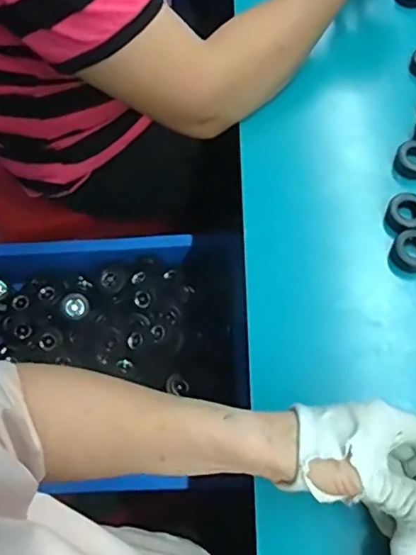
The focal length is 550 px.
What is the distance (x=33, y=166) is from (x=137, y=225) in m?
0.171

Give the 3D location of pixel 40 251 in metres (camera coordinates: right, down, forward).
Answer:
(-0.221, -0.034, 0.739)

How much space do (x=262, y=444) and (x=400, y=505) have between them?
0.303ft

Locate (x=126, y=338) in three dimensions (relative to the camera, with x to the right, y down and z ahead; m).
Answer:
(-0.099, 0.075, 0.676)

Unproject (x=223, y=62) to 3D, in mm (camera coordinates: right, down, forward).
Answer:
(15, -200, 505)

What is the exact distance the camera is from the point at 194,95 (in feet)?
1.670

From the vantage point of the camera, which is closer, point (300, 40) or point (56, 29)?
point (56, 29)

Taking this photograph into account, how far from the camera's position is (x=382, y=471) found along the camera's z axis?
1.114 ft

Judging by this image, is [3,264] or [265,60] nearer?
[265,60]

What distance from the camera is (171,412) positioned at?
1.208 feet

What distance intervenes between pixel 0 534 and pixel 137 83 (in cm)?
38.5

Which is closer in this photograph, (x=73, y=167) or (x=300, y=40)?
(x=300, y=40)

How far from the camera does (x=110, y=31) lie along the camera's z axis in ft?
1.509

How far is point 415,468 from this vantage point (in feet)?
1.241

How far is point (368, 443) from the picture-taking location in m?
0.344

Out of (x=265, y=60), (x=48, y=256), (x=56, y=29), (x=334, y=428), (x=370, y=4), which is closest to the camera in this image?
(x=334, y=428)

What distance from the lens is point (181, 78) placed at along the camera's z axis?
0.497 meters

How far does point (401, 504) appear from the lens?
330mm

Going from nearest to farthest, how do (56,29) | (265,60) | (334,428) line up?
(334,428), (56,29), (265,60)

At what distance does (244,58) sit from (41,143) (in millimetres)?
308

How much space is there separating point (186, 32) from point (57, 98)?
0.704ft

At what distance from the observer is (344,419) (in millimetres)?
347

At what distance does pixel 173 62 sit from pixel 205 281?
0.325 meters
